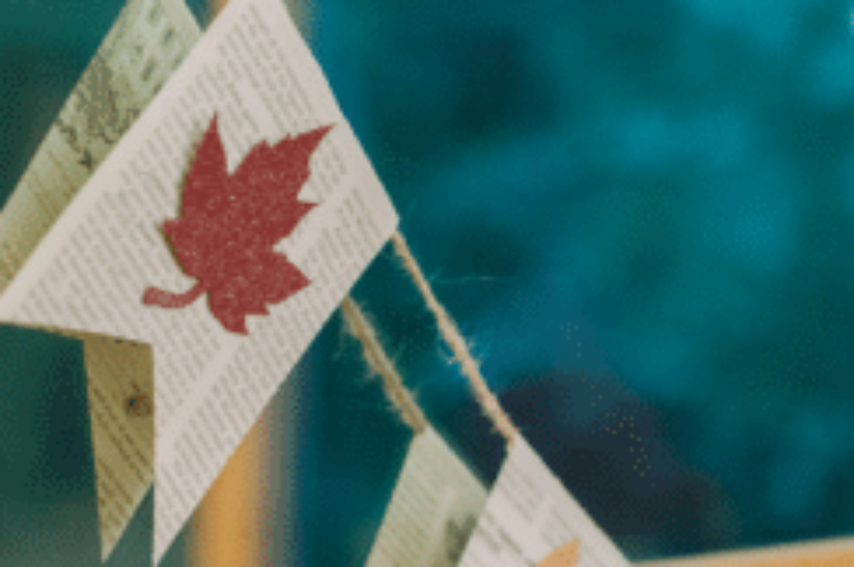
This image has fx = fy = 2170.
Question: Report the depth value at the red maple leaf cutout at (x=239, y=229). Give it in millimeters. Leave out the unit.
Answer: 605

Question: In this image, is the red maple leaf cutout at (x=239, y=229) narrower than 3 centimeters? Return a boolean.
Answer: false

